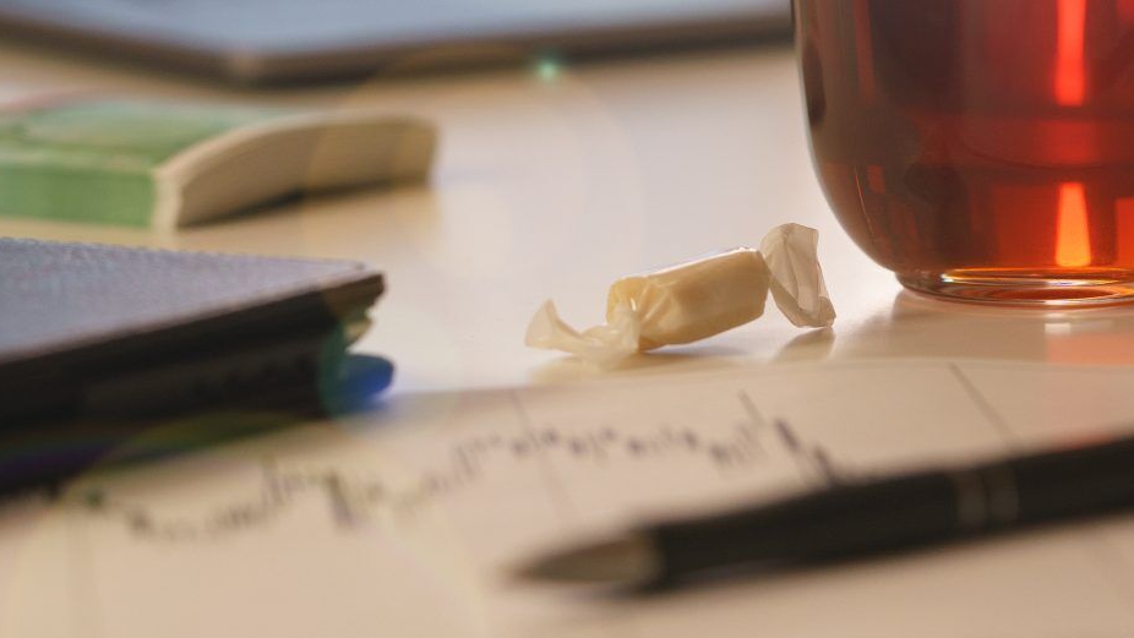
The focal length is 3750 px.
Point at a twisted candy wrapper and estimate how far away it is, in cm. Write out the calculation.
Location: (697, 299)
Edges: (525, 345), (819, 265)
Apparent size = sqrt((819 - 525)^2 + (345 - 265)^2) = 305 px
Physical size: about 5.0 cm
Depth = focal length * physical size / apparent size = 3750 * 5.0 / 305 = 61.5 cm
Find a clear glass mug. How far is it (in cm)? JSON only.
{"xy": [1069, 49], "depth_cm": 62.6}
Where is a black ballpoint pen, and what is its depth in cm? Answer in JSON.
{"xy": [981, 500], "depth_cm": 53.2}
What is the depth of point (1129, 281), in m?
0.63
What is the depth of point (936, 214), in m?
0.63
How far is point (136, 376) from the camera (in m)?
0.57
